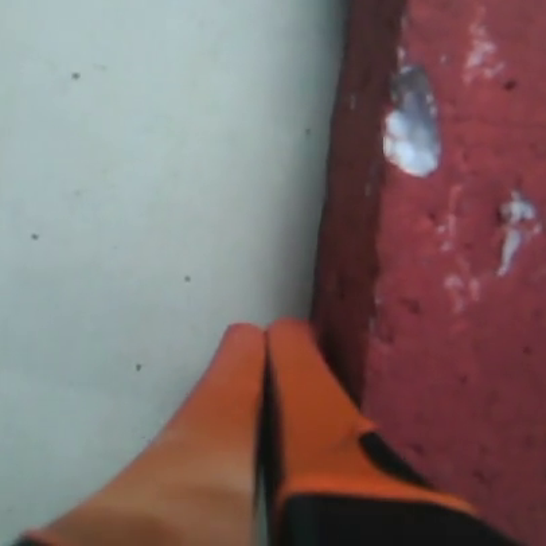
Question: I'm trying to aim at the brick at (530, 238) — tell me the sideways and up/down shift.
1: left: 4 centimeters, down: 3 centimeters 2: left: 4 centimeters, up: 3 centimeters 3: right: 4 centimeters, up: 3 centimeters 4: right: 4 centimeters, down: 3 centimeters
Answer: 3

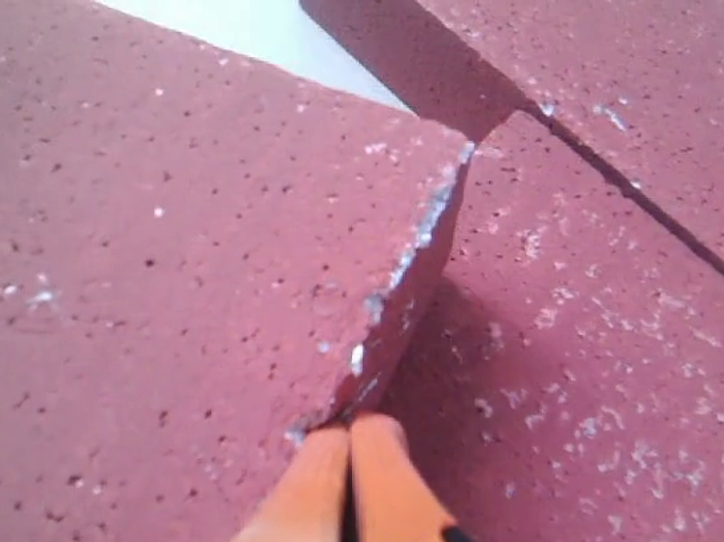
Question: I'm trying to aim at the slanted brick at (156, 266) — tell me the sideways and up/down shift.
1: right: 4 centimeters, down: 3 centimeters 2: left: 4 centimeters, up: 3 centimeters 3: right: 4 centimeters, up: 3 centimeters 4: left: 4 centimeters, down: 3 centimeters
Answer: 2

